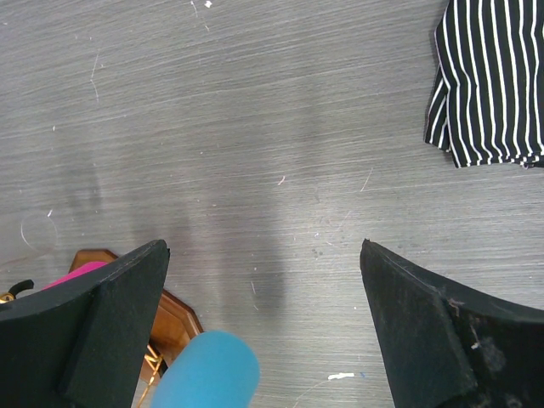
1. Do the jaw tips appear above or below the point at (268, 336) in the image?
Above.
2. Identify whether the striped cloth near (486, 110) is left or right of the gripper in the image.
Right.
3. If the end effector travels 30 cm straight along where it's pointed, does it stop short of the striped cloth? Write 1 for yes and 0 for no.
0
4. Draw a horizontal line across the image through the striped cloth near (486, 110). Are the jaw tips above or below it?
Below.
